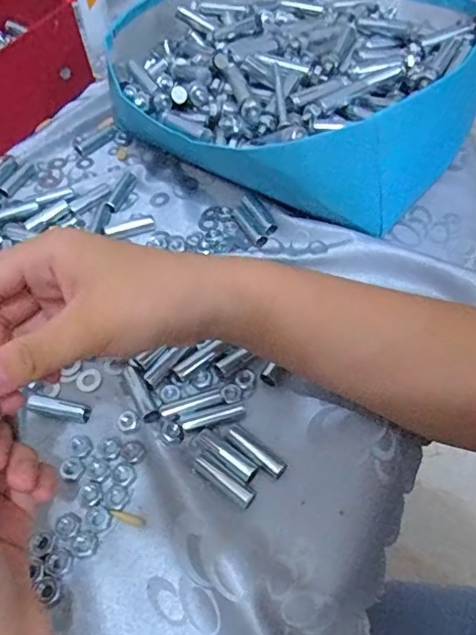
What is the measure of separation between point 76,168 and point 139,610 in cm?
36.7

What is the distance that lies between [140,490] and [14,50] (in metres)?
0.416

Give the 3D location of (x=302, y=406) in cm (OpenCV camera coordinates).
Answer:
(3.9, 5.5, 32.0)

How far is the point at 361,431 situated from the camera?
1.014 ft

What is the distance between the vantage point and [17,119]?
1.627ft

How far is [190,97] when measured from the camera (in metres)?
0.390

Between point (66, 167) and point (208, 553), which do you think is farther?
point (66, 167)

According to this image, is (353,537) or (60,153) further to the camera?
(60,153)

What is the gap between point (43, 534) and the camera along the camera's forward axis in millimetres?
275

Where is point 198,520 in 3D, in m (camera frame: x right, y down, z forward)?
(-0.021, 0.109, 0.274)

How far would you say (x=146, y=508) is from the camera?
0.283 meters

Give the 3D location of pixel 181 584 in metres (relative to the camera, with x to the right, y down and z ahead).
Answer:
(-0.029, 0.136, 0.260)

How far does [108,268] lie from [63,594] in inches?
6.66

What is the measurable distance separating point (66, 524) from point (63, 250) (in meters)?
0.152

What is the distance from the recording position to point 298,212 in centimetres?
40.8

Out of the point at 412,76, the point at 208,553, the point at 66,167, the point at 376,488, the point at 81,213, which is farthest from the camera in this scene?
the point at 66,167

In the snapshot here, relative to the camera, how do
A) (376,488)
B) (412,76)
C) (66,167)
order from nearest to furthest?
(376,488), (412,76), (66,167)

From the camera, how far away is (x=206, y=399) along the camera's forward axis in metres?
0.318

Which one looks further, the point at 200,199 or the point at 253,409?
the point at 200,199

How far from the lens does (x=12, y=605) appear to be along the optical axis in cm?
18.4

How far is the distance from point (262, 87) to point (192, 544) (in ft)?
1.037

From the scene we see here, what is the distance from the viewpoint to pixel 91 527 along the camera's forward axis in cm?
27.8

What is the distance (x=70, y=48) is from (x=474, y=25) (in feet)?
1.189
